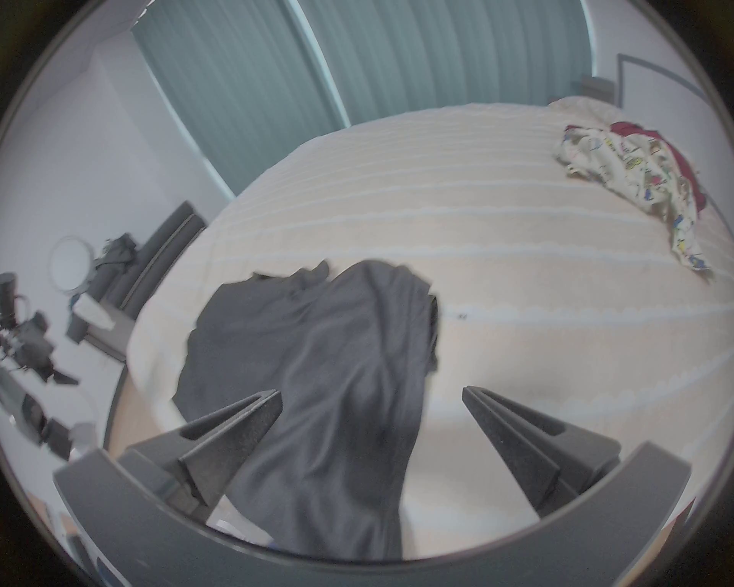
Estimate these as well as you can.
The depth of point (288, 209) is 16.1 in.
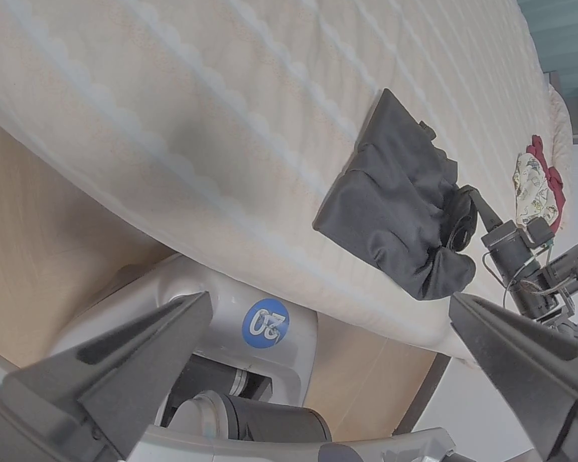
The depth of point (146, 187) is 8.1 in.
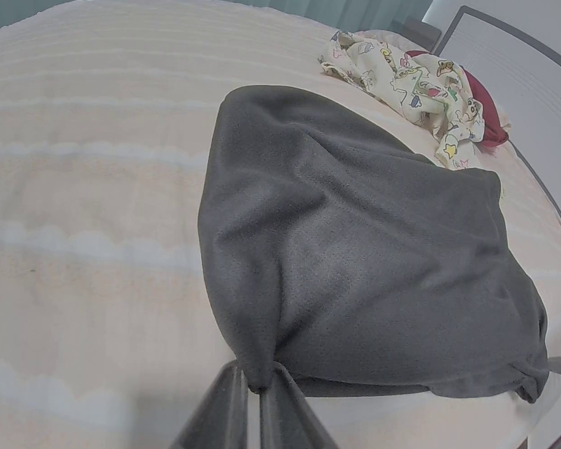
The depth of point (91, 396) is 2.4 in.
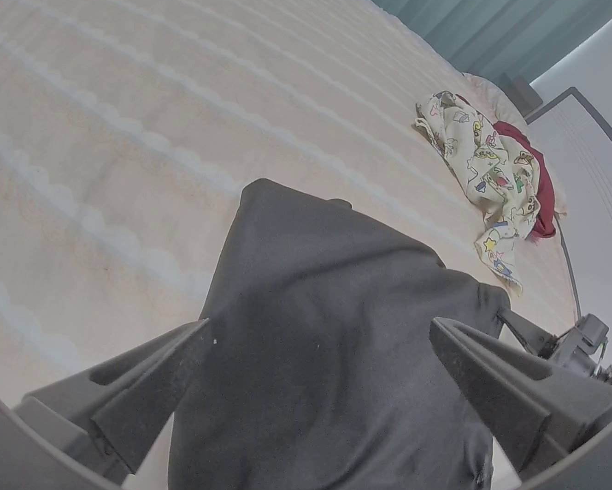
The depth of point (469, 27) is 32.2 in.
